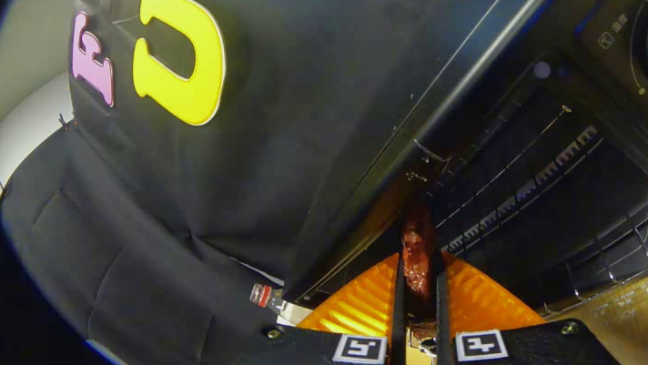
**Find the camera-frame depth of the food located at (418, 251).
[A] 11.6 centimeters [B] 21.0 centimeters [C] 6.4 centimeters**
[A]

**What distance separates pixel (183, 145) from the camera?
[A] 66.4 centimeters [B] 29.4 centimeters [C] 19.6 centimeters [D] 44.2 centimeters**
[A]

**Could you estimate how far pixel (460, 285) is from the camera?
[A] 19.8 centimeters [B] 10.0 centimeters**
[B]

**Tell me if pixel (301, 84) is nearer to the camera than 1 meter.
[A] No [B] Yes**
[B]

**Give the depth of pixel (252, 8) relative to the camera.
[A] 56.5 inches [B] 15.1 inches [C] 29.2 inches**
[B]

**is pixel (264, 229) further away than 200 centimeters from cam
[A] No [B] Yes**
[A]

